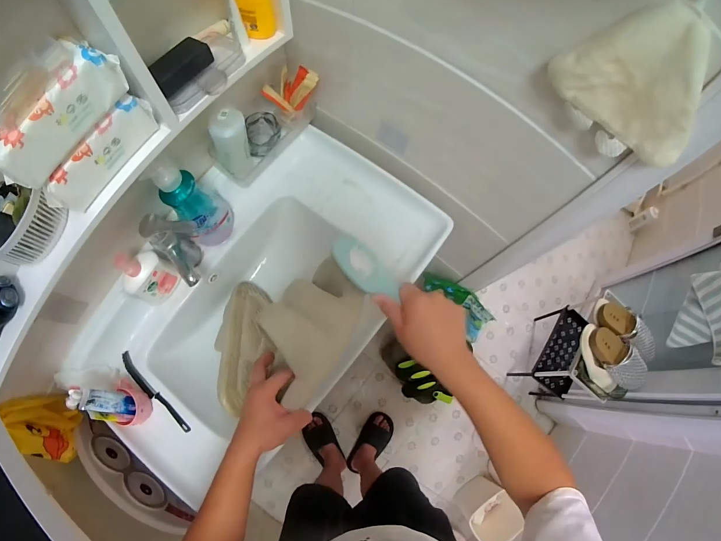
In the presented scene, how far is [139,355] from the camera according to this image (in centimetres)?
66.0

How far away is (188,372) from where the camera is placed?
0.736 meters

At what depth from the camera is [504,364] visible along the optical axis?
1.546 m

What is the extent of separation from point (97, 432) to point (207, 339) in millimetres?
393

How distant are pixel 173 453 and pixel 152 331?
0.877 ft

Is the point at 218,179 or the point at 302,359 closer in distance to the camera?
the point at 302,359

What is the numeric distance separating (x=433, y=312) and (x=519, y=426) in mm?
182

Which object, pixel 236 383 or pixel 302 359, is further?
pixel 236 383

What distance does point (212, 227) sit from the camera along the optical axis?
2.147ft

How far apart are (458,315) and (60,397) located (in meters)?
0.831

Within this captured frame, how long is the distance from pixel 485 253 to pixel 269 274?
518 millimetres

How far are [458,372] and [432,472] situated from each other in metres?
1.222

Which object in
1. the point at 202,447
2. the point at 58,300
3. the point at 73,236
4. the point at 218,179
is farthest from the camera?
the point at 218,179

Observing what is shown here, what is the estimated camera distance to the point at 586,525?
0.829 feet

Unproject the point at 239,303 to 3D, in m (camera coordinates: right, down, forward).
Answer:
(-0.260, 0.070, 0.742)

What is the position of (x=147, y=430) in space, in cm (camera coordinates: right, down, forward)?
(-43.9, 33.1, 59.6)

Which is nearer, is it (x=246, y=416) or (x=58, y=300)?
(x=246, y=416)

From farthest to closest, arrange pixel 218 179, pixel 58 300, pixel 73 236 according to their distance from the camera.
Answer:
pixel 218 179, pixel 58 300, pixel 73 236

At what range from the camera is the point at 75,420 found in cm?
58.9

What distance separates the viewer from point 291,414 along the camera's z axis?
17.69 inches

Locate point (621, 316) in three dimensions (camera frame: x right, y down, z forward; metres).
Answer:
(0.808, 0.122, 0.879)

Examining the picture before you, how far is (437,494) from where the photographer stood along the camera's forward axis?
1.341 meters

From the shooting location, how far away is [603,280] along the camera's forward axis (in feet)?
5.534
